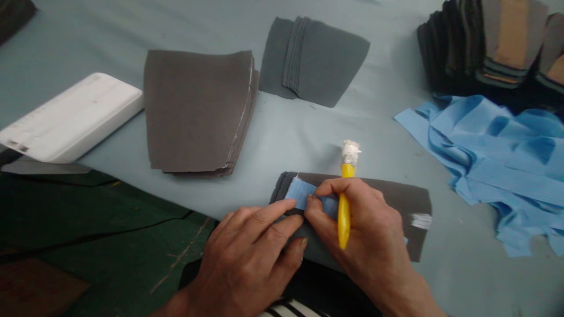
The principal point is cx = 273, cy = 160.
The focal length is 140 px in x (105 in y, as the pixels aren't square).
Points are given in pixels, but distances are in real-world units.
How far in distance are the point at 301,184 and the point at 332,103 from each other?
190mm

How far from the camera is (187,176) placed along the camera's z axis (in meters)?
0.166

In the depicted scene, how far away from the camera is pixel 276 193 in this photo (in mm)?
191

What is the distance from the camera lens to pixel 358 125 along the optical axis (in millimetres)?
237

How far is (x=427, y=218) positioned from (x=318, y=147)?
202 millimetres

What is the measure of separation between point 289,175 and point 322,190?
57 mm

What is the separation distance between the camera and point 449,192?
22.9 cm

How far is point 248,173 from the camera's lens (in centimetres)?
19.5

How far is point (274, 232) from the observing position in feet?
0.431

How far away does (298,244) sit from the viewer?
147mm

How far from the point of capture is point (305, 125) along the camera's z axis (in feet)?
0.726

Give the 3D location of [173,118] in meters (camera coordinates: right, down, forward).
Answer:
(-0.117, -0.065, 0.164)

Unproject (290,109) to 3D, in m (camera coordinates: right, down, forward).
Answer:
(0.028, -0.110, 0.225)

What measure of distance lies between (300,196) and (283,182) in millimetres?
34

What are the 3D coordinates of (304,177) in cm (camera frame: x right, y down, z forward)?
(4.3, 3.1, 19.5)

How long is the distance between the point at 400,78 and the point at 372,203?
34.8 centimetres

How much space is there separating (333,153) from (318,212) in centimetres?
12.3

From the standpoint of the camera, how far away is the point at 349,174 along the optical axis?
0.539ft
